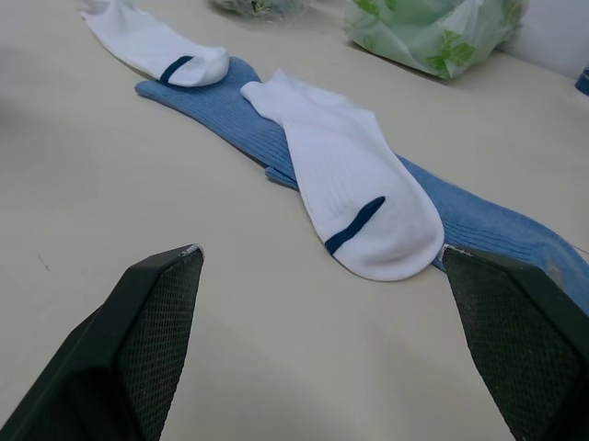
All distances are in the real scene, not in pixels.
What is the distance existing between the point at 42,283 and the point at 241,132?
5.92 inches

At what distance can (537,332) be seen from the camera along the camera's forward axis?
64 mm

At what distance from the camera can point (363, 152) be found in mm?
230

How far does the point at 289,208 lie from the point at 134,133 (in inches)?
4.59

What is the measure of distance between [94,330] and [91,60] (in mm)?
312

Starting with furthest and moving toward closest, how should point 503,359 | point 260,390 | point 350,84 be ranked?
point 350,84 > point 260,390 > point 503,359

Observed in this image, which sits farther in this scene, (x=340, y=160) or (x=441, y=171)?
(x=441, y=171)

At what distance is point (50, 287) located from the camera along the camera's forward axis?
0.15 m

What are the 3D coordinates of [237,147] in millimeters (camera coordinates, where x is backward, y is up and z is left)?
(-246, 50, 39)

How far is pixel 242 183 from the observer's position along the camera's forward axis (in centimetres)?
22.1

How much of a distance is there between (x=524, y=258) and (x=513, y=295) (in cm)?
14.9

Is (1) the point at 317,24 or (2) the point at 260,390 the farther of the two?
(1) the point at 317,24

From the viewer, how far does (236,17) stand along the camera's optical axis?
0.43m

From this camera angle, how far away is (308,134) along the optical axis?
0.24 m

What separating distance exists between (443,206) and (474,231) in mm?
24

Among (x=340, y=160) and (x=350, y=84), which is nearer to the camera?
(x=340, y=160)

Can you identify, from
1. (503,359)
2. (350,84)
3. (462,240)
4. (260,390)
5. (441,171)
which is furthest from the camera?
(350,84)

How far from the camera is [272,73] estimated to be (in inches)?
13.31

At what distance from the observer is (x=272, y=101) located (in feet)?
0.90

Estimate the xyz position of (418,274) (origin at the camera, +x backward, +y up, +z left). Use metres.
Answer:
(-0.194, -0.029, -0.067)

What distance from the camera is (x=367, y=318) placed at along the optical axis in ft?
0.55

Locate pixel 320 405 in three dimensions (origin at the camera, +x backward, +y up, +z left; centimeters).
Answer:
(-13.7, -7.1, -1.0)

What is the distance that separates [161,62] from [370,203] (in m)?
0.22
